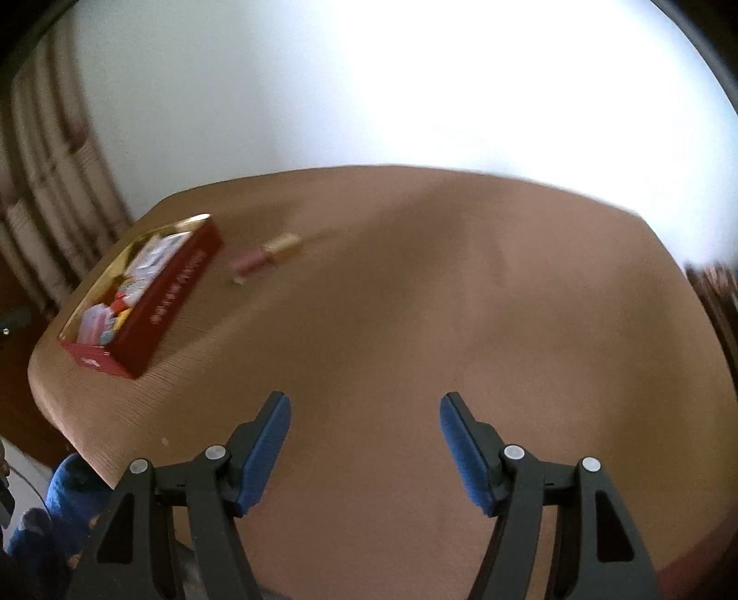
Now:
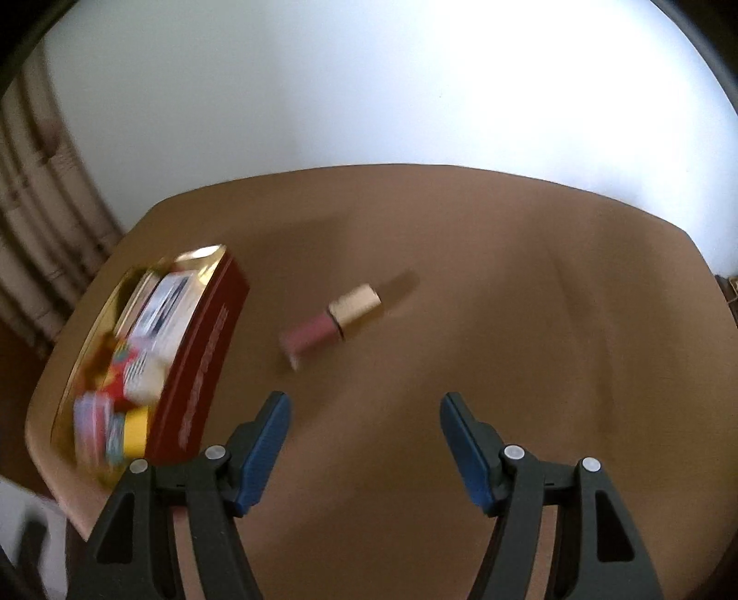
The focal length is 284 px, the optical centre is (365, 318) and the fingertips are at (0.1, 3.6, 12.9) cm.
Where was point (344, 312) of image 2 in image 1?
[273, 246]
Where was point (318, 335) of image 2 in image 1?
[255, 260]
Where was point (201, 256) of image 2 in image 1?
[193, 221]
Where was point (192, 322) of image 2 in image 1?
[175, 255]
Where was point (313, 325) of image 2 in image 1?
[253, 256]
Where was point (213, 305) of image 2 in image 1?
[194, 248]
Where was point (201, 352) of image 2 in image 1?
[179, 272]
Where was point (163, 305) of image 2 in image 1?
[162, 251]
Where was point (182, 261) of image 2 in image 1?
[180, 226]
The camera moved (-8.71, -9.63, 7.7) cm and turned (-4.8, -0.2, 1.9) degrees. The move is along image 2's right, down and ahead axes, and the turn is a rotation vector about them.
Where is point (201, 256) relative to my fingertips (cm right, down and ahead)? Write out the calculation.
Match in image 1: (193, 221)
Lens distortion: too large to triangulate
Depth ≈ 23.5 cm
Right of the camera ≈ -15.7 cm
Down from the camera ≈ -5.9 cm
Offset = (right, down, depth) - fingertips = (-15.7, -5.9, 23.5) - (0.1, 3.6, 12.9) = (-15.8, -9.5, 10.6) cm
Between the fingers? no
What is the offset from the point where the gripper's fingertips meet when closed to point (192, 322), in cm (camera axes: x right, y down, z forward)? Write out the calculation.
Match in image 1: (175, 255)
Lens distortion: too large to triangulate
Depth ≈ 18.9 cm
Right of the camera ≈ -13.4 cm
Down from the camera ≈ 0.3 cm
Offset = (right, down, depth) - fingertips = (-13.4, 0.3, 18.9) - (0.1, 3.6, 12.9) = (-13.5, -3.3, 6.0) cm
Between the fingers? no
